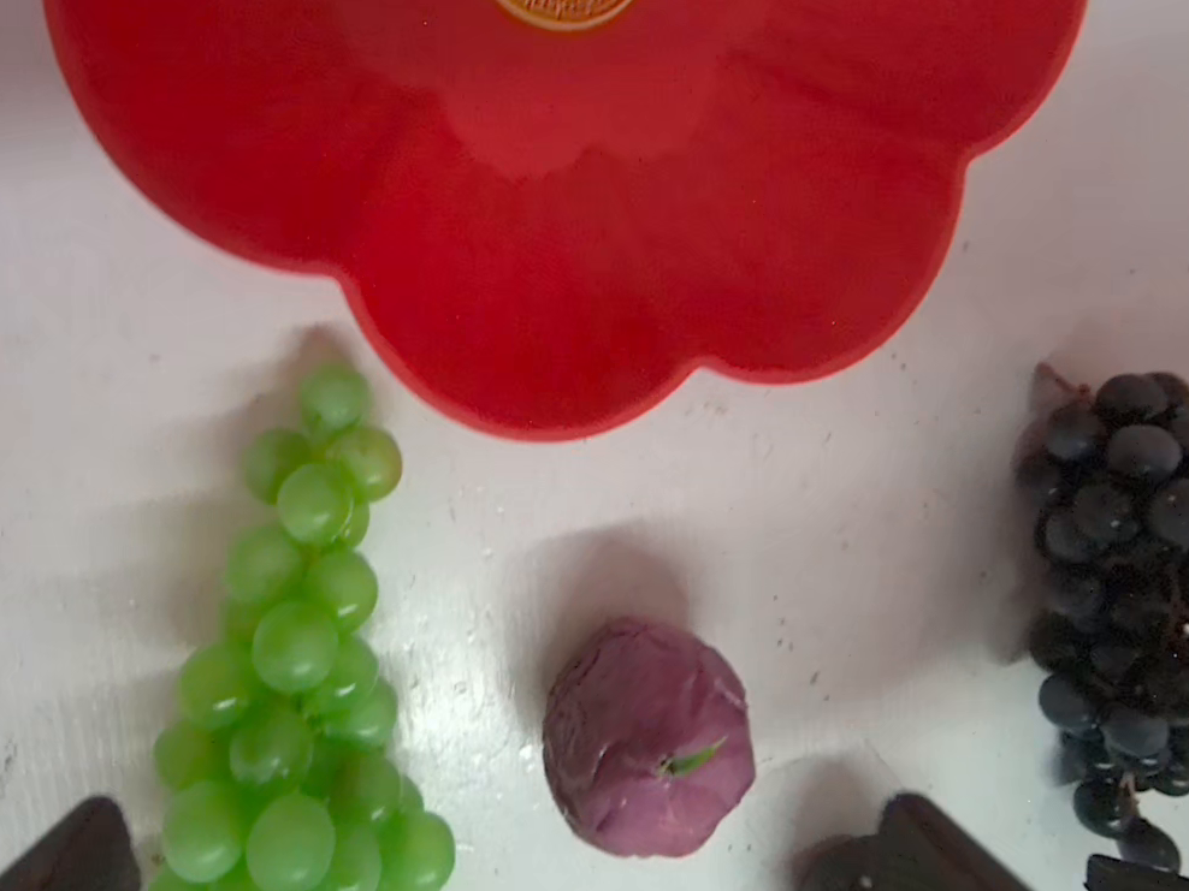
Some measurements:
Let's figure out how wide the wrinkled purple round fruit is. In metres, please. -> Roughly 0.055 meters.
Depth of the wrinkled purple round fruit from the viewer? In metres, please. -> Roughly 0.208 meters.
